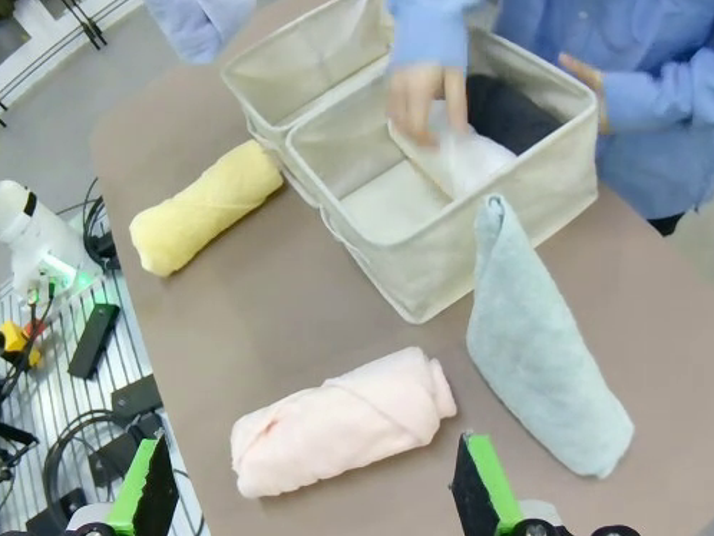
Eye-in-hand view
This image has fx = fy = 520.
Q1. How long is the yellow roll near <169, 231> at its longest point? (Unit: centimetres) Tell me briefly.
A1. That's around 22 centimeters.

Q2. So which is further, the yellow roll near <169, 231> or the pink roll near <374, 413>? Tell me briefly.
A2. The yellow roll is farther.

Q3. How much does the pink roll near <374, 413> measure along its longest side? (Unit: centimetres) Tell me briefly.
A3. I'd guess 21 centimeters.

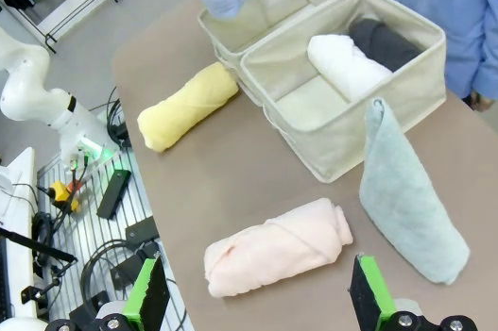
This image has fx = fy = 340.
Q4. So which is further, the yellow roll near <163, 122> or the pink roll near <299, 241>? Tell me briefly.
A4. The yellow roll is farther.

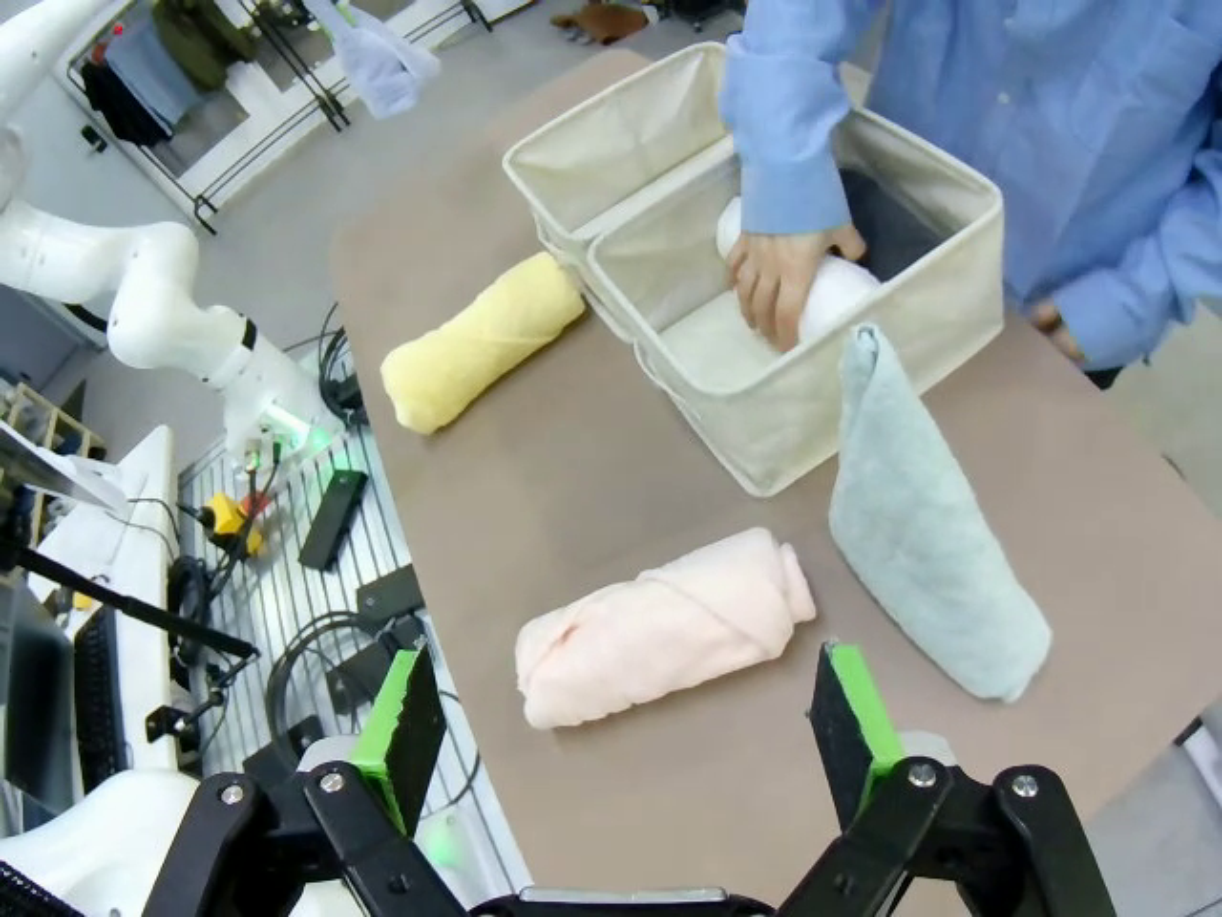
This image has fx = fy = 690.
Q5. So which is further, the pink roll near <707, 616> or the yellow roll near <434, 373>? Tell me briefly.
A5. The yellow roll is farther.

